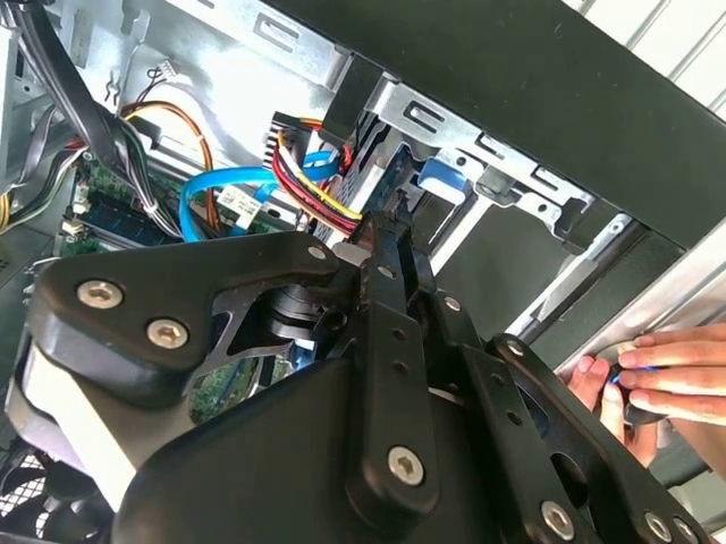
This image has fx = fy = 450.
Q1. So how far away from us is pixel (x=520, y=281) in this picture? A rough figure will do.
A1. Approximately 8 in

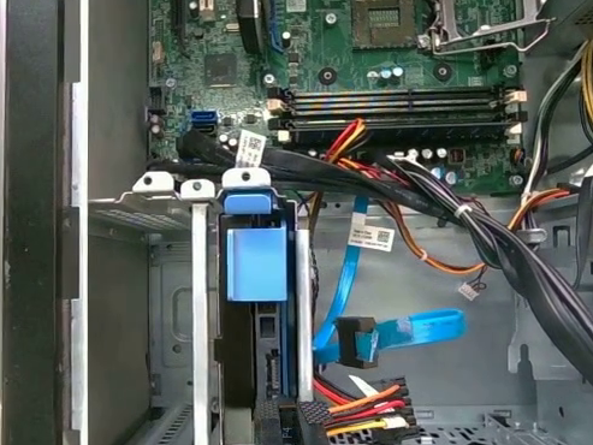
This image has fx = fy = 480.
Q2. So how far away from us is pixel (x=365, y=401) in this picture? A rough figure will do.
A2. Approximately 7 in

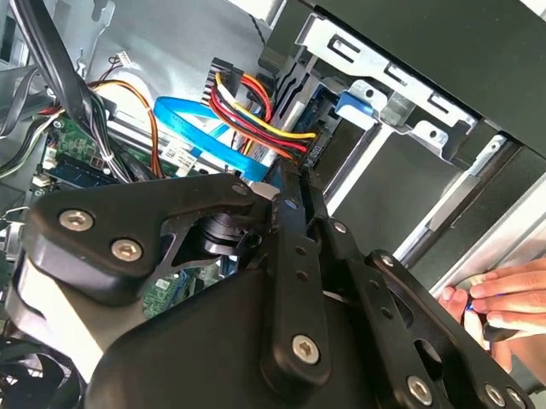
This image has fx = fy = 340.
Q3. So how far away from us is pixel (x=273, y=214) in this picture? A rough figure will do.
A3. Approximately 4 in

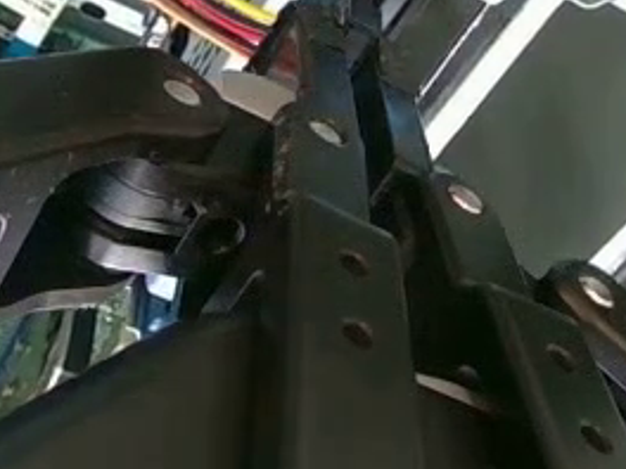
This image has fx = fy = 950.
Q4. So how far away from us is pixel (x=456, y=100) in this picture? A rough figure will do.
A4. Approximately 7 in

